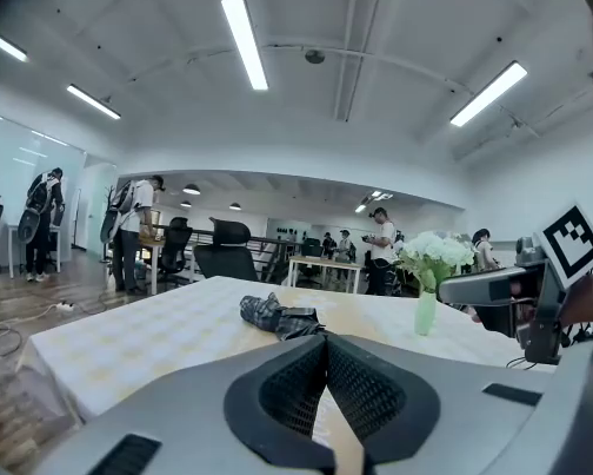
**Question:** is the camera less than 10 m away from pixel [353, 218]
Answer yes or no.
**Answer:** Yes.

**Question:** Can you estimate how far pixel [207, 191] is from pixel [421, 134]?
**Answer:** 6.49 m.

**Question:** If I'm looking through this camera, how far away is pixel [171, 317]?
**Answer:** 0.43 m.

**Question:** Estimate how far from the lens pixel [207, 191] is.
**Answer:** 5.92 m.

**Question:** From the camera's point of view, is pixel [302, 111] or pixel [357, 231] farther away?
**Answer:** Pixel [357, 231].

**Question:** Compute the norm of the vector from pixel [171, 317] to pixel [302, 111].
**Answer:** 4.20 m.

